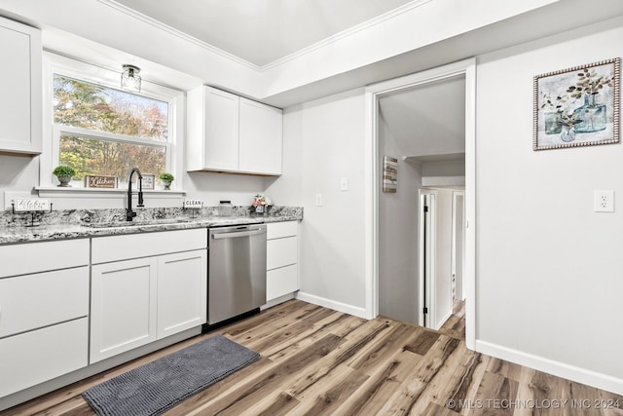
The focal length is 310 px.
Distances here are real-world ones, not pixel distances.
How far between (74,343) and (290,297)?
6.48ft

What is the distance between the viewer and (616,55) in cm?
178

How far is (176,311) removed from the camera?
230cm

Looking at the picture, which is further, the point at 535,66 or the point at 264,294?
the point at 264,294

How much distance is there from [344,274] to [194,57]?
2380 millimetres

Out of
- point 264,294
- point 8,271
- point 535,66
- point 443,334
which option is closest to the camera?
point 8,271

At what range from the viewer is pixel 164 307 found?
87.6 inches

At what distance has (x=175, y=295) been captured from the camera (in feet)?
7.52

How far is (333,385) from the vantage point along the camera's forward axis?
1.85 m

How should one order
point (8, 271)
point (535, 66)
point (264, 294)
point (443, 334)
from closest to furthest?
point (8, 271)
point (535, 66)
point (443, 334)
point (264, 294)

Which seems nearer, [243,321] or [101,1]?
[101,1]

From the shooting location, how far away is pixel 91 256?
1.86 meters

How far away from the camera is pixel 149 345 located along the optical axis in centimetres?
219

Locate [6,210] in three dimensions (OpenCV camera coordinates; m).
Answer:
(-2.01, 0.02, 2.03)

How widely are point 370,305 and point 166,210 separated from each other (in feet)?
6.80

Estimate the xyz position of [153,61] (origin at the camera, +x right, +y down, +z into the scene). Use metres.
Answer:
(-1.22, -1.13, 2.38)

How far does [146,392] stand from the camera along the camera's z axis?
5.74ft

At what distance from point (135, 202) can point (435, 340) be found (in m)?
2.71

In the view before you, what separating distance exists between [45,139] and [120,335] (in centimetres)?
151

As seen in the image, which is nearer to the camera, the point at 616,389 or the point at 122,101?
the point at 616,389

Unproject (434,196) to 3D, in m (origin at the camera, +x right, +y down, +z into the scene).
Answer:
(1.61, -0.15, 4.04)

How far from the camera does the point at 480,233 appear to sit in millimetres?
2246

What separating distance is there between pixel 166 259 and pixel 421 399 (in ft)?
6.13
